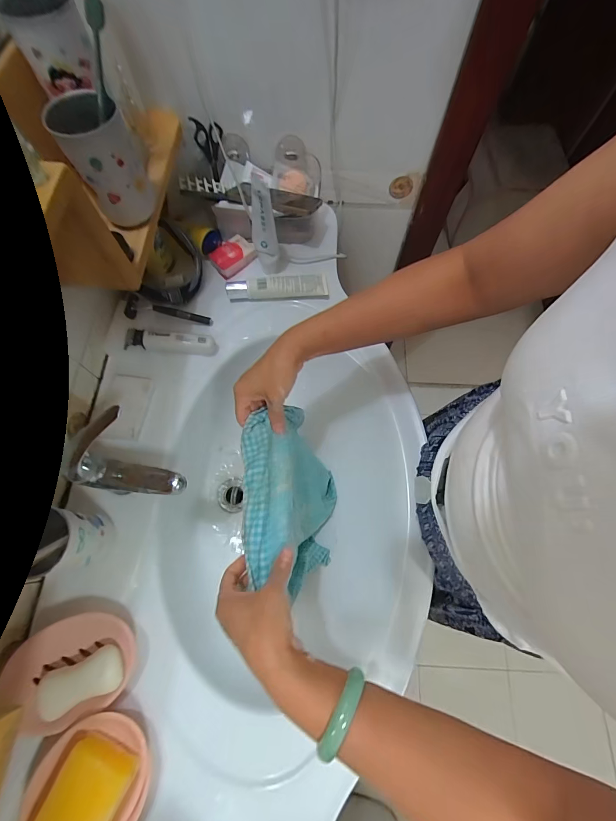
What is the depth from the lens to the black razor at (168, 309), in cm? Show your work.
Edges: (124, 311), (211, 319)
Physical size parallel to the image plane: about 15.3 cm
Apparent size = sqrt((211 - 124)^2 + (319 - 311)^2) = 87 px
Focal length: about 340 px
Distance from the camera = focal length * physical size / apparent size = 340 * 15.3 / 87 = 59.8 cm
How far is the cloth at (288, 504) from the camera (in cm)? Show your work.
Edges: (290, 405), (292, 602)
Physical size parallel to the image plane: about 29.0 cm
Apparent size = sqrt((292 - 290)^2 + (602 - 405)^2) = 197 px
Distance from the camera = focal length * physical size / apparent size = 340 * 29.0 / 197 = 50.1 cm
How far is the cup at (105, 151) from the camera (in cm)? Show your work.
Edges: (63, 94), (149, 220)
Physical size parallel to the image plane: about 18.0 cm
Apparent size = sqrt((149 - 63)^2 + (220 - 94)^2) = 153 px
Distance from the camera = focal length * physical size / apparent size = 340 * 18.0 / 153 = 40.0 cm
